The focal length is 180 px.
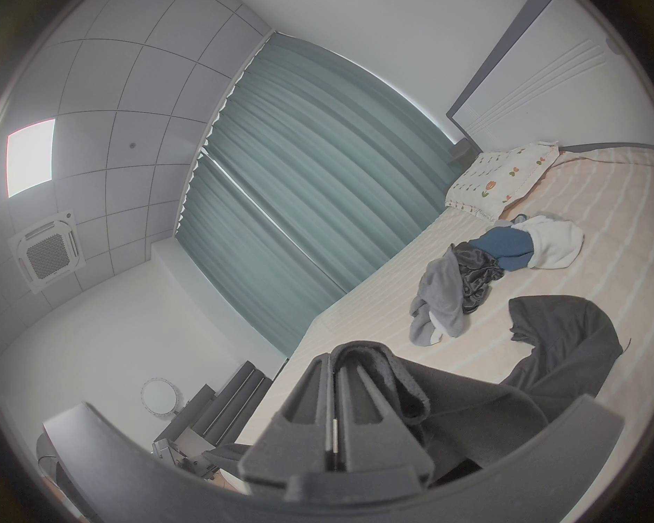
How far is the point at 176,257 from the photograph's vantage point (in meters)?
2.39

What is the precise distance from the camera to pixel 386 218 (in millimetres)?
1507

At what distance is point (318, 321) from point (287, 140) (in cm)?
171.4

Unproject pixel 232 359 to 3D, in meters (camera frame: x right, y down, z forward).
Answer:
(-1.423, 1.470, 2.308)

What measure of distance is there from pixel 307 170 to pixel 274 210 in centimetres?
53.6

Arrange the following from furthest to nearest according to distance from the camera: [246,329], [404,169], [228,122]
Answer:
[246,329] → [228,122] → [404,169]

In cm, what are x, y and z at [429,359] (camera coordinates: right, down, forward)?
(25.4, 24.6, 37.8)

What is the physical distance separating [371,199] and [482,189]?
0.99m

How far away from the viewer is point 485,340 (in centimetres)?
28.2

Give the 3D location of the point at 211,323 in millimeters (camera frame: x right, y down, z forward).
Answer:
(-1650, 878, 2226)

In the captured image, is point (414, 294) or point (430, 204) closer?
point (414, 294)

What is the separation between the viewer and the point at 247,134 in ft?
5.20

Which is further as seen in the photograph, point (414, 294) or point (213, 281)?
point (213, 281)

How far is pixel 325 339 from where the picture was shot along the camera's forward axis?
106.7 centimetres

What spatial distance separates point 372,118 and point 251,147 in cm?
124.0

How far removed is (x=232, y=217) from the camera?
2.01 meters

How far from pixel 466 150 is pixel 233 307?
10.909ft

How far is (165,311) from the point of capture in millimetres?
2083

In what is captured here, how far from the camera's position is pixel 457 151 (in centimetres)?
105.1

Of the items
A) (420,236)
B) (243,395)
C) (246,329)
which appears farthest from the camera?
(246,329)

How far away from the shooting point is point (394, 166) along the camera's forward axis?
1333mm

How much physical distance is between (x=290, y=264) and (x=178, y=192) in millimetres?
2001

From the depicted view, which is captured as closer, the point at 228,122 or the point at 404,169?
the point at 404,169
